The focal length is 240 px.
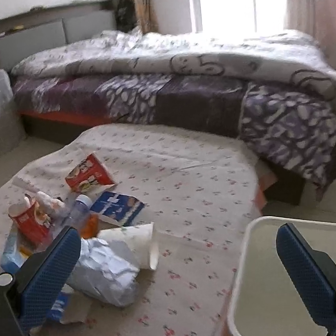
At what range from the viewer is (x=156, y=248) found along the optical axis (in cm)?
36.5

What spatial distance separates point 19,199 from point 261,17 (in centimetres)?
266.1

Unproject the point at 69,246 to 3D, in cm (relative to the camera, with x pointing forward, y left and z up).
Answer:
(10.0, 4.5, -3.6)

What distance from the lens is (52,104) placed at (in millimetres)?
1077

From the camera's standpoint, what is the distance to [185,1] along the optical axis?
2.32m

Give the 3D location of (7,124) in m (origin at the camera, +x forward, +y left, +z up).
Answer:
(1.293, 1.042, 0.270)

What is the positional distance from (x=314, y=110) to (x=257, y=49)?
669mm

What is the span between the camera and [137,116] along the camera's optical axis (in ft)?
2.61

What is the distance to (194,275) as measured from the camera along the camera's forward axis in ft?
1.05

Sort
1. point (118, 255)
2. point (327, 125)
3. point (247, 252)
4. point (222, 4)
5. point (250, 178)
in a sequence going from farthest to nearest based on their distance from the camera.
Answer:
point (222, 4)
point (327, 125)
point (250, 178)
point (247, 252)
point (118, 255)

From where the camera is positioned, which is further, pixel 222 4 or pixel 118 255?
pixel 222 4

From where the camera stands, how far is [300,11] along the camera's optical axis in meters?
1.72

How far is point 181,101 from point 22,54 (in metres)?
1.62

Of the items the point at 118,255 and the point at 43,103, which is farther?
the point at 43,103

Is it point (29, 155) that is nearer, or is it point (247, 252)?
point (247, 252)

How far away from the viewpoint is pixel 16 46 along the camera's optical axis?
4.724 feet

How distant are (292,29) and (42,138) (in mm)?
2401

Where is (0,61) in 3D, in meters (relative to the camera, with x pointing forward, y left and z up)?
(1.366, 1.272, 0.780)

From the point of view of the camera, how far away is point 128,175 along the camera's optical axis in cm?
52.9

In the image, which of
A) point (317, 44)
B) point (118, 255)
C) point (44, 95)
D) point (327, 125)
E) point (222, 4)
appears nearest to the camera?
point (118, 255)

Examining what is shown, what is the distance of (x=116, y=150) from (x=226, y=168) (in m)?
0.28

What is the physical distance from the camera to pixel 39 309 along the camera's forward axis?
2.67 inches

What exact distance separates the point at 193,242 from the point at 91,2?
254.6 cm
